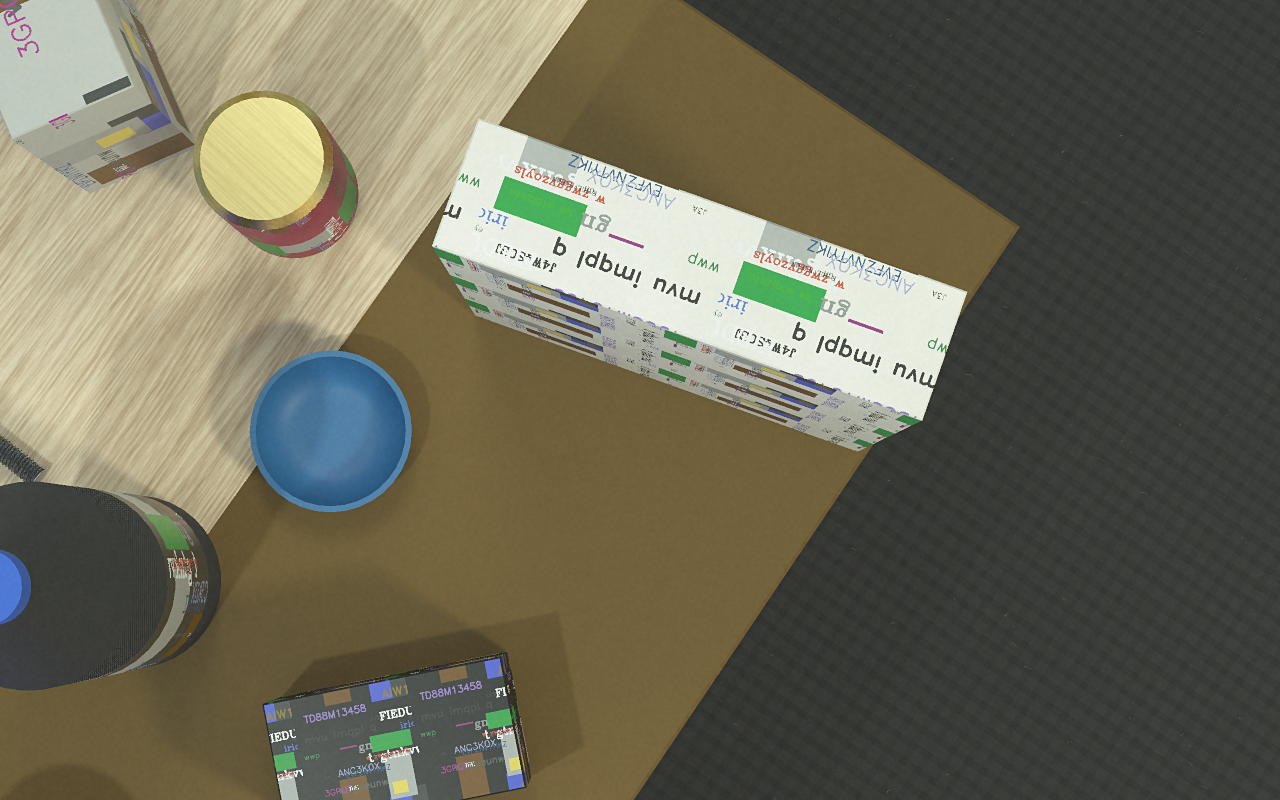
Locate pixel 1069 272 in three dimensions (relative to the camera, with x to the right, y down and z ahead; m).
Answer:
(0.330, -0.098, 1.988)

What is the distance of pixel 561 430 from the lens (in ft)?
4.354

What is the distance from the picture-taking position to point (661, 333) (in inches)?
41.80

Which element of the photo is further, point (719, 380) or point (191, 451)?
point (191, 451)

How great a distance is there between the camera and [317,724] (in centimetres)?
124.6

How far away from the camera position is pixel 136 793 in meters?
1.315

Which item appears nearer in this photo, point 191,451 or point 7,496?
point 7,496

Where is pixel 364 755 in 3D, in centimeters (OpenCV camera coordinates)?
(-13.3, 17.1, 124.5)

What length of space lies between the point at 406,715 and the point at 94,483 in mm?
213

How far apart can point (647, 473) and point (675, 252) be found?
0.305 meters

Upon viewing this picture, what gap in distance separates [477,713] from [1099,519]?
0.848 meters

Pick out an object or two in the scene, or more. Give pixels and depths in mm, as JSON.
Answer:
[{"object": "bowl", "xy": [330, 431], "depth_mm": 1321}]

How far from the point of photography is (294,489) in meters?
1.308

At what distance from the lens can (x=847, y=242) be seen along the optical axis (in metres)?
1.334

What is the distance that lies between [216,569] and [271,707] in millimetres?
95

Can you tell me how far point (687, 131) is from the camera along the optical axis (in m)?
1.337

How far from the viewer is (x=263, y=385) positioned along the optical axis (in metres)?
1.327

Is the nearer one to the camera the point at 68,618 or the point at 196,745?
the point at 68,618
